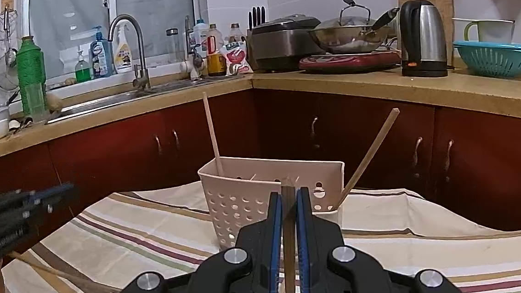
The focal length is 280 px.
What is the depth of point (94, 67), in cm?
111.5
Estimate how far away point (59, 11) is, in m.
1.06
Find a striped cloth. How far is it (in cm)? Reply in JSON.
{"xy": [506, 267], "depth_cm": 27.0}
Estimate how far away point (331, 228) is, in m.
0.09
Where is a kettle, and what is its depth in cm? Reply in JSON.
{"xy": [420, 20], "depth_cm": 68.2}
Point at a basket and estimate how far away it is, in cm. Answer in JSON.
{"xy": [239, 196], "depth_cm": 33.6}
